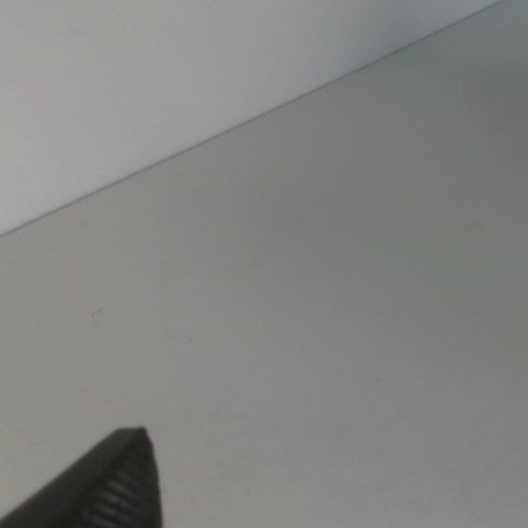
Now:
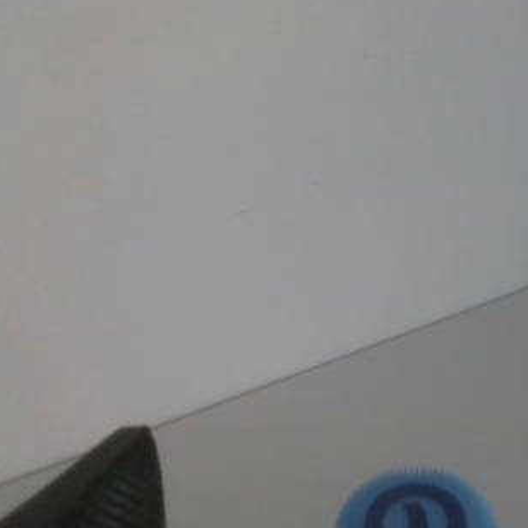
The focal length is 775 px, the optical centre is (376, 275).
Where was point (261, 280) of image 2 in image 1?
[220, 56]
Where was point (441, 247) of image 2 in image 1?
[344, 18]
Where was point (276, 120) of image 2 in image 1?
out of view
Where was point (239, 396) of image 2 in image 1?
[215, 139]
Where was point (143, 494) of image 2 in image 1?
on the gripper
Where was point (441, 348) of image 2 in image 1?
[353, 91]
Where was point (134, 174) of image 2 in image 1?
out of view
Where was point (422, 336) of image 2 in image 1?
[339, 84]
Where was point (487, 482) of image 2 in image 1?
[384, 178]
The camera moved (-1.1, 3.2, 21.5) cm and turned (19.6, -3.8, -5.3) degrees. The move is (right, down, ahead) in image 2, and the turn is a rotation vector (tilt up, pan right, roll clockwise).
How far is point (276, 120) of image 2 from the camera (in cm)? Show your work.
In image 1: out of view, so can't triangulate
Depth by eye ≈ 37.8 cm
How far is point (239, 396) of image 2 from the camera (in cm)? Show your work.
In image 1: (215, 139)
Lens distortion: small
Corrected for the turn = (215, 139) rotated by (-19.6, 3.8, 5.3) degrees = (270, 395)
Parallax in x = 270 − 239 = 31 px
Pixels from centre = 270 − 376 = -106 px
Depth = (focal length × move right − pixels from centre × move ahead) / parallax = (775 × (-1.1) − (-106) × 21.5) / 31 = (-852.5 − (-2279)) / 31 = 1426.5 / 31 = 46.0 cm
